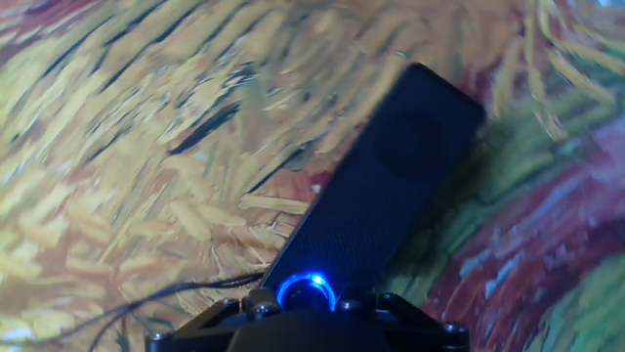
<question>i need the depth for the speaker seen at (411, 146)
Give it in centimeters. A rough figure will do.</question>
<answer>26 centimeters.</answer>
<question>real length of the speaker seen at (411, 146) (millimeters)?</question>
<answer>144 millimeters.</answer>
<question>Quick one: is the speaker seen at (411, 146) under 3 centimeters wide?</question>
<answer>No.</answer>
